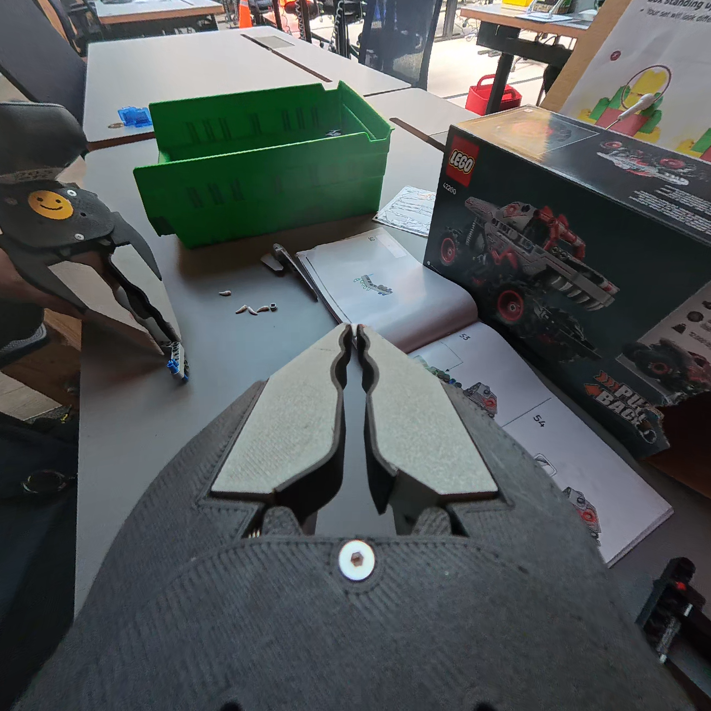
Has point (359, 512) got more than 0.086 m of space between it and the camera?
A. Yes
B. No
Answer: A
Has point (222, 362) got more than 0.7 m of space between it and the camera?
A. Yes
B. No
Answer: B
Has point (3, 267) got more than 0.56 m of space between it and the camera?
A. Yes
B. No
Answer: B
